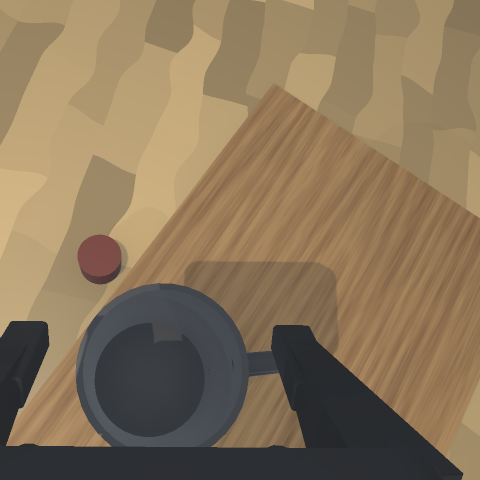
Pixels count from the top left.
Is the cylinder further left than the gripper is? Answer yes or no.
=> yes
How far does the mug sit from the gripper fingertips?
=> roughly 0.180 metres
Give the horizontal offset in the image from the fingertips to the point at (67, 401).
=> left: 0.061 metres
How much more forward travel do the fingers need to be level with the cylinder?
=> roughly 0.166 metres
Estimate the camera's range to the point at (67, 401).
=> roughly 0.296 metres
